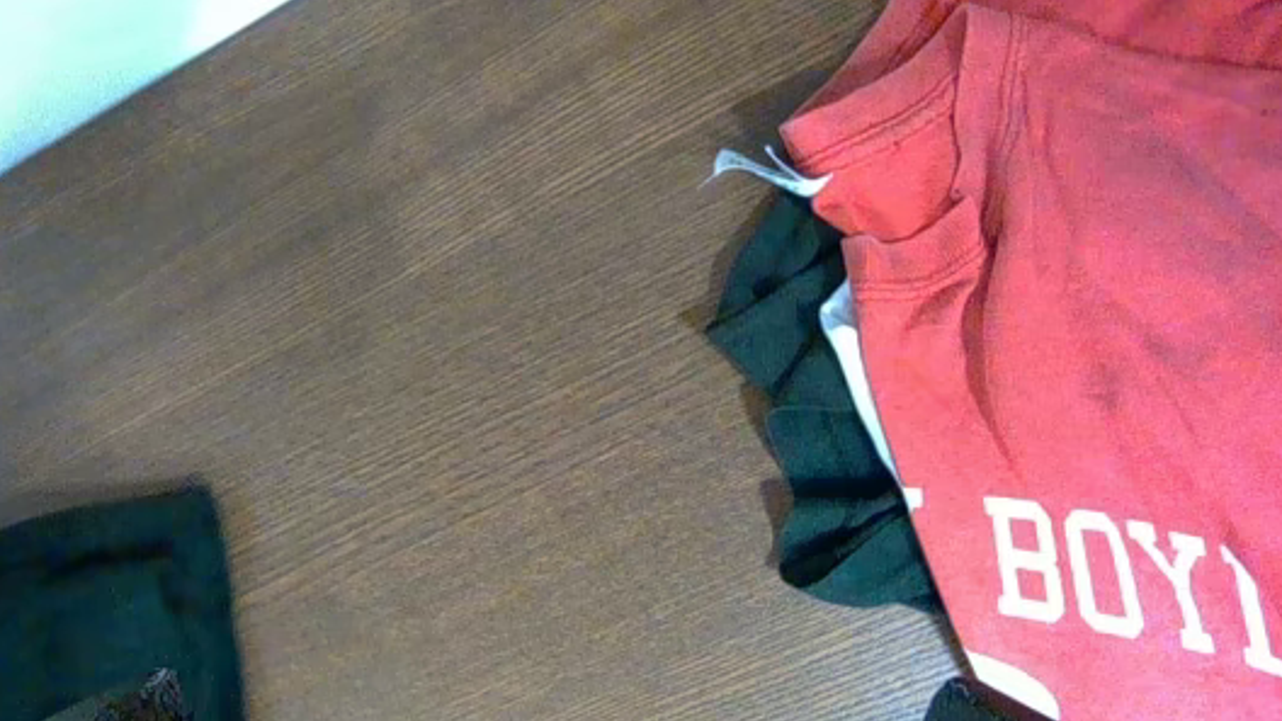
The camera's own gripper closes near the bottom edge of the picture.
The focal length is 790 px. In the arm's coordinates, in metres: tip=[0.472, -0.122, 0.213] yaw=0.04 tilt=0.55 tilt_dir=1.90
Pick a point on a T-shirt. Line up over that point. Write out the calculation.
T-shirt: at (1076, 197)
Going straight down, the gripper lands at: (655, 572)
Error right in the image ≈ 0.147 m
Error up in the image ≈ 0.132 m
Image right, in the arm's axes = (cos(yaw), sin(yaw)) = (cos(0.04), sin(0.04)) = (0.999, 0.040)
Image up, in the arm's axes = (-sin(yaw), cos(yaw)) = (-0.040, 0.999)
Move = error right * image right + error up * image up = 0.147 * (0.999, 0.040) + 0.132 * (-0.040, 0.999) = (0.142, 0.138) m
Target = tip + move = (0.472, -0.122) + (0.142, 0.138) = (0.614, 0.016) m
Distance to move = sqrt(0.142^2 + 0.138^2) = 0.198 m
Lined up already (within 0.02 m)? 0.198 >= 0.02, so no
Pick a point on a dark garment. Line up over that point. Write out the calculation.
Dark garment: at (848, 552)
Going straight down, the gripper lands at: (655, 572)
Error right in the image ≈ 0.071 m
Error up in the image ≈ 0.010 m
Image right, in the arm's axes = (cos(yaw), sin(yaw)) = (cos(0.04), sin(0.04)) = (0.999, 0.040)
Image up, in the arm's axes = (-sin(yaw), cos(yaw)) = (-0.040, 0.999)
Move = error right * image right + error up * image up = 0.071 * (0.999, 0.040) + 0.010 * (-0.040, 0.999) = (0.071, 0.013) m
Target = tip + move = (0.472, -0.122) + (0.071, 0.013) = (0.543, -0.109) m
Distance to move = sqrt(0.071^2 + 0.013^2) = 0.072 m
Lined up already (within 0.02 m)? 0.072 >= 0.02, so no
